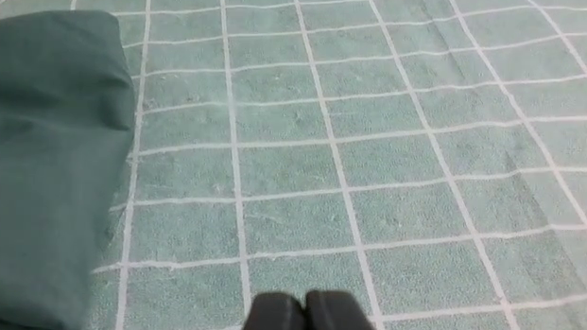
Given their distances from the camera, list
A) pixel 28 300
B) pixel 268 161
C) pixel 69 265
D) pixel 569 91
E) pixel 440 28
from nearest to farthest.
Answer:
pixel 28 300 < pixel 69 265 < pixel 268 161 < pixel 569 91 < pixel 440 28

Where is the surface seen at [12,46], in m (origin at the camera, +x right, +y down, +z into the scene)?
(-0.139, -0.058, 0.420)

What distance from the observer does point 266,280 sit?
35.2 cm

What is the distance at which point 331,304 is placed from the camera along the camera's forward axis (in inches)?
4.36

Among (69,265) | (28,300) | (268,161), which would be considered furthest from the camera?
(268,161)

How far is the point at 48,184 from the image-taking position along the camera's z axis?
0.40 metres

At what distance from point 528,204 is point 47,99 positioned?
0.772 feet

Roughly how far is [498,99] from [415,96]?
0.143 feet

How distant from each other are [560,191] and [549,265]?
0.165 feet

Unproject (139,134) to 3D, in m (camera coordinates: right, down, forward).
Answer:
(-0.079, -0.015, 0.437)

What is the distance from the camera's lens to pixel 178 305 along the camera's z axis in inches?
13.44

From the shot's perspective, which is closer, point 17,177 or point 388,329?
point 388,329

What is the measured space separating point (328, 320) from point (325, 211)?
28.1 cm

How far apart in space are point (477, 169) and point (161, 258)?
6.09 inches

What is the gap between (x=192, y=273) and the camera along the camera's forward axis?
1.168ft

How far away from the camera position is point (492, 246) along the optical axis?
14.32 inches

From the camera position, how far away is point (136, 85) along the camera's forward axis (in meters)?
0.48

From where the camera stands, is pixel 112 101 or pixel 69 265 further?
pixel 112 101

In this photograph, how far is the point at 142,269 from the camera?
357 millimetres

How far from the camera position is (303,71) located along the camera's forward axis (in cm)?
48.6

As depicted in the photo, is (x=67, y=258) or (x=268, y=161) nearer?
(x=67, y=258)

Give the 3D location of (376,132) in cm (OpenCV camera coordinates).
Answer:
(4.2, -1.6, 43.4)

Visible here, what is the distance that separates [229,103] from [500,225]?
0.530ft
